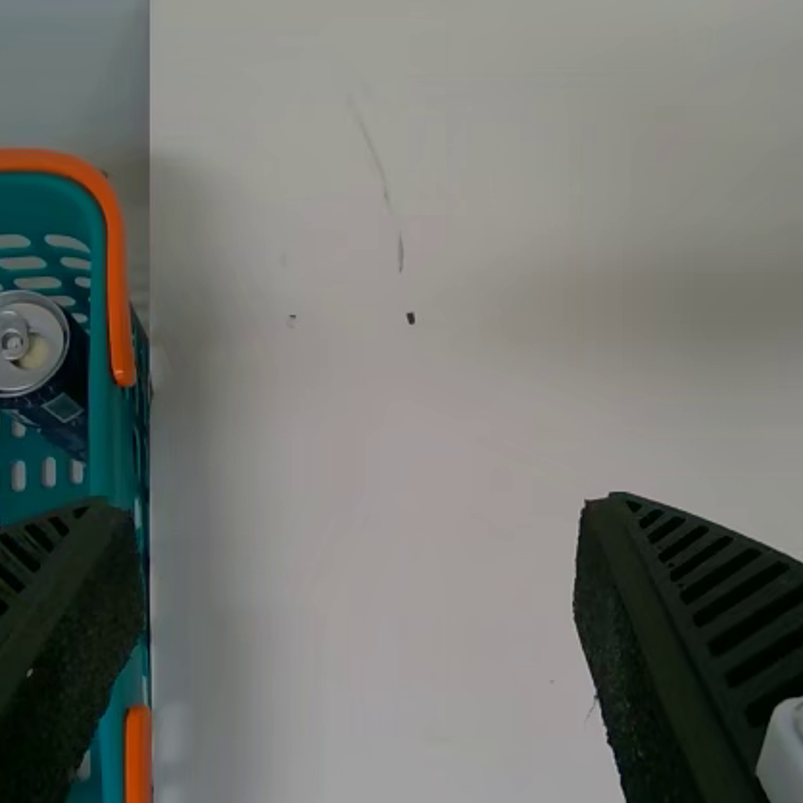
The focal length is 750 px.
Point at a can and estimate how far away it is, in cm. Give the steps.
Position in the image: (18, 346)
Opposite edges: (8, 414), (72, 318)
Size in pixels = √((72 − 8)² + (414 − 318)²) = 115 px
Physical size ≈ 5.5 cm
Depth = focal length × physical size ÷ size in pixels = 750 × 5.5 ÷ 115 = 35.9 cm
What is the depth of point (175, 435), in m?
0.352
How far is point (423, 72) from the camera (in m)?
0.408
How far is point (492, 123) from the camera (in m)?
0.400
